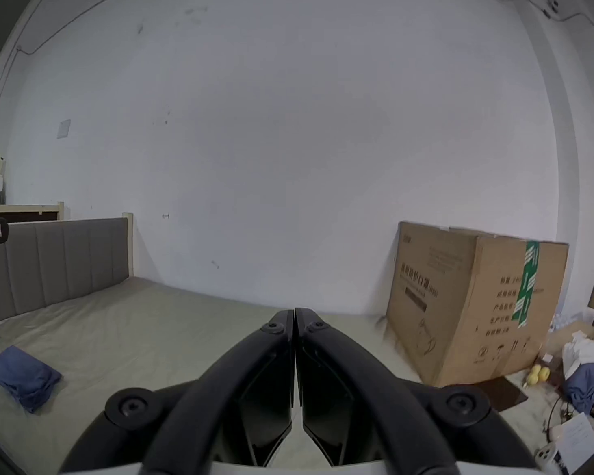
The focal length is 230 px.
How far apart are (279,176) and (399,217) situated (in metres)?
0.632

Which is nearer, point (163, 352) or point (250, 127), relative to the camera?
point (163, 352)

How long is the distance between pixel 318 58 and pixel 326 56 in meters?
0.044

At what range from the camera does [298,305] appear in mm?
1173

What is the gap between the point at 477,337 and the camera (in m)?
0.508

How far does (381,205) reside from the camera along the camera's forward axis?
1083 millimetres

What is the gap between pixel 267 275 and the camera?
1.165 metres

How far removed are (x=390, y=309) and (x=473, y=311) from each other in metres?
0.612

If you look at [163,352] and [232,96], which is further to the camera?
[232,96]

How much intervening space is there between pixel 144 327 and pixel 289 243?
0.759 m

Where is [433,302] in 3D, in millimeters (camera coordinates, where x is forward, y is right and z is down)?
(677, 457, 232)

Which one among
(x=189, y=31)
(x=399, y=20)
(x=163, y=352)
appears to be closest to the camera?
(x=163, y=352)

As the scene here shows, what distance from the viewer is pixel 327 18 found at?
3.091ft

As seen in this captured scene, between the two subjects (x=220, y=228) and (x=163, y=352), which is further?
(x=220, y=228)

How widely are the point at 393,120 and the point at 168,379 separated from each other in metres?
1.415

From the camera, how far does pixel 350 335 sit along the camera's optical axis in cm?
92.0

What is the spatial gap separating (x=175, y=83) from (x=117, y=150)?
1.919 feet

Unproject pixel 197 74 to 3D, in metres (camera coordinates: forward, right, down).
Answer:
(1.043, -0.598, -0.940)

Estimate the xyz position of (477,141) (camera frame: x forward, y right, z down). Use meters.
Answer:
(0.983, 1.048, -0.524)

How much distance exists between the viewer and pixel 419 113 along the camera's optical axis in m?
0.997

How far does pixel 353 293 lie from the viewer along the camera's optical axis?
1.149m

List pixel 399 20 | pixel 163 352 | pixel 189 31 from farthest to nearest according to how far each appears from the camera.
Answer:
pixel 189 31, pixel 399 20, pixel 163 352

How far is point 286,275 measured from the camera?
1158mm
